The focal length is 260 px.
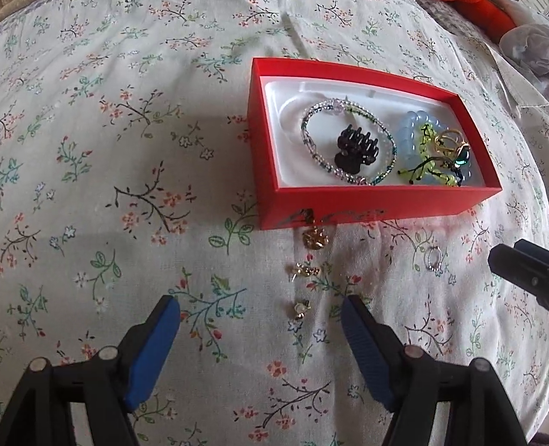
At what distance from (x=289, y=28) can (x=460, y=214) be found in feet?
0.89

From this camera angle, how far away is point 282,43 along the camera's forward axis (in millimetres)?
226

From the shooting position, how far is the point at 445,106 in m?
0.18

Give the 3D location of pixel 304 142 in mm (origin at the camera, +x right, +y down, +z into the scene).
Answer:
(17, -46, 146)

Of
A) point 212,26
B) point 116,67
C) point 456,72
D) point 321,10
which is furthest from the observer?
point 456,72

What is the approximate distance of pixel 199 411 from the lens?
4.67 inches

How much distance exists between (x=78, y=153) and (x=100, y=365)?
0.550ft

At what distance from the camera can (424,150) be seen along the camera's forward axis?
153 mm

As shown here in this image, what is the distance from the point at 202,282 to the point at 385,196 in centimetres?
11.4

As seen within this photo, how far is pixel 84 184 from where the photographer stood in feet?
0.48

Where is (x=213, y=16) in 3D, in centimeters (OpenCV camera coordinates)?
(-7.2, -26.1, 25.1)

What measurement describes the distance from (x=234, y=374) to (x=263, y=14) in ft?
1.23

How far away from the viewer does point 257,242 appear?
0.16 metres

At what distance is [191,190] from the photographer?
164 mm

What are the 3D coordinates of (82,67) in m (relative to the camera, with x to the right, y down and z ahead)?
(-0.198, -0.168, 0.185)

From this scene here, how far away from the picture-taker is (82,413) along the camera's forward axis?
9.9 centimetres

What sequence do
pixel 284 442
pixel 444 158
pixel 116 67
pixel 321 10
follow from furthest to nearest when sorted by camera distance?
pixel 321 10 > pixel 116 67 > pixel 444 158 > pixel 284 442

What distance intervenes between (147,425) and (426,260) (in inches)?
8.63

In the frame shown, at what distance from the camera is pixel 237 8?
251 millimetres

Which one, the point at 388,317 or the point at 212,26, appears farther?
the point at 212,26

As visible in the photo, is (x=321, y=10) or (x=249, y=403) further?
(x=321, y=10)

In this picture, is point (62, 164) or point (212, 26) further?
point (212, 26)

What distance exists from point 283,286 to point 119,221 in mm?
110
